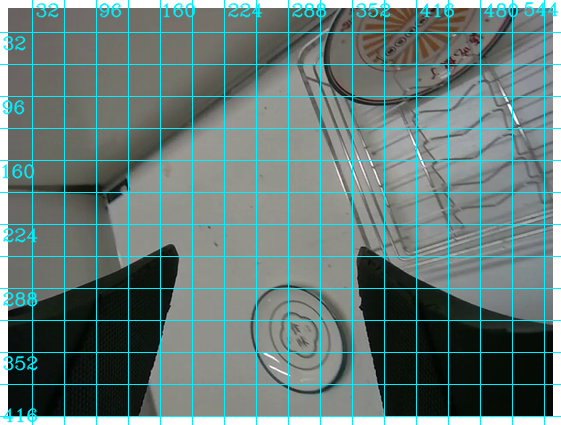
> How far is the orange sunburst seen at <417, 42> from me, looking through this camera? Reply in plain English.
The orange sunburst seen at <417, 42> appears at a camera distance of 15.1 inches.
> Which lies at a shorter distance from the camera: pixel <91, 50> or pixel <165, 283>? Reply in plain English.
Of the two, pixel <91, 50> and pixel <165, 283>, the one nearest the camera is pixel <165, 283>.
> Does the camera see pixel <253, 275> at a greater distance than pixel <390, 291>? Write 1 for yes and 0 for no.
1
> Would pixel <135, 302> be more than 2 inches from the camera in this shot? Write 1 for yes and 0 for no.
1
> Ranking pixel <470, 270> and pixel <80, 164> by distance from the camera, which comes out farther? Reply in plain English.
In this photo, of pixel <470, 270> and pixel <80, 164>, the more distant one is pixel <80, 164>.
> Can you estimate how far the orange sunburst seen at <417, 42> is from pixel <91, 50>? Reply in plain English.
The estimated distance from the orange sunburst seen at <417, 42> to pixel <91, 50> is 17.5 inches.
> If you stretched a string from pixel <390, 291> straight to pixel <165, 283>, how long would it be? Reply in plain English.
The straight-line distance between pixel <390, 291> and pixel <165, 283> is 3.4 inches.
